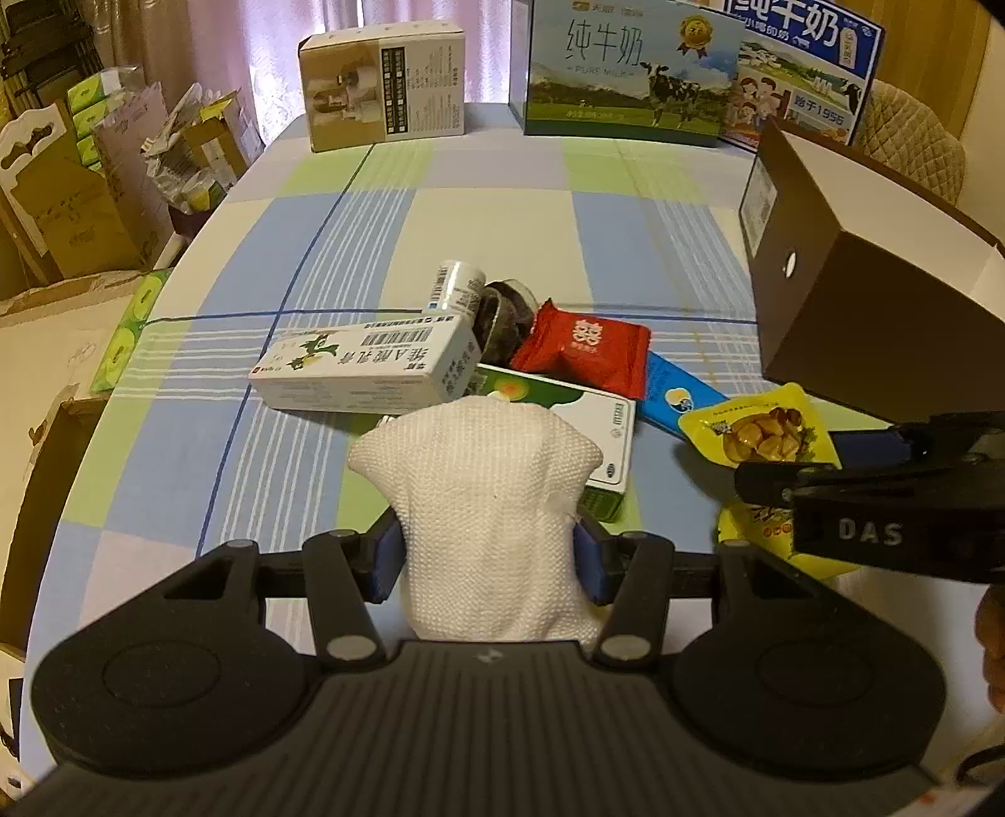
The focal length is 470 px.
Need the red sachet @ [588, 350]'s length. approx. 6.2 cm
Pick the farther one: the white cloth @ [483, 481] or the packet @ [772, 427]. the packet
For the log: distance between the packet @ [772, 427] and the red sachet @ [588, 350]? approx. 10.3 cm
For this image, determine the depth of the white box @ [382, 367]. approx. 19.5 cm
